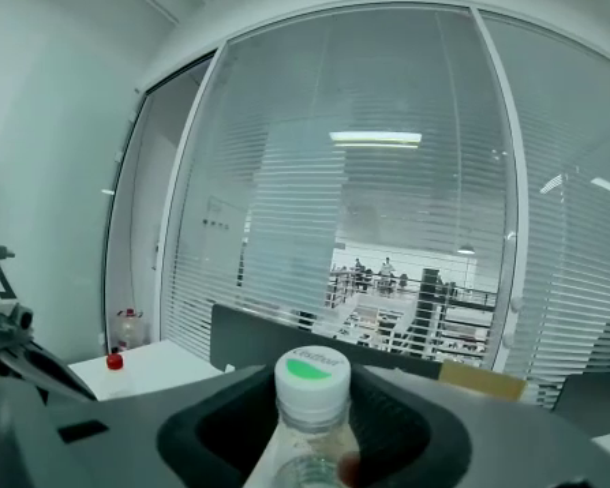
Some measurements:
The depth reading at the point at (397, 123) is 55.0 centimeters.
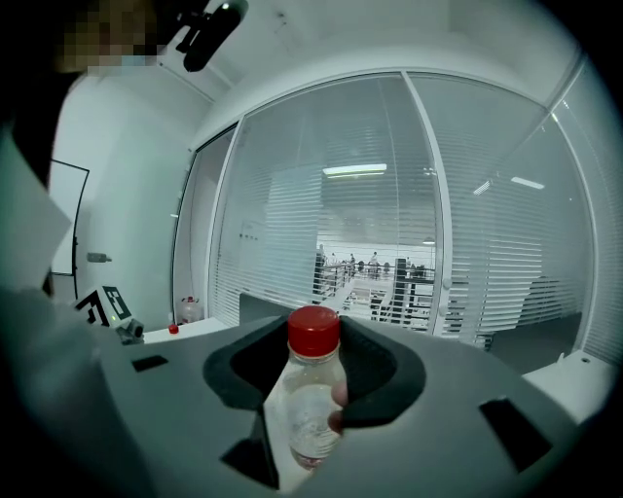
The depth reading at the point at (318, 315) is 10.0 centimeters.
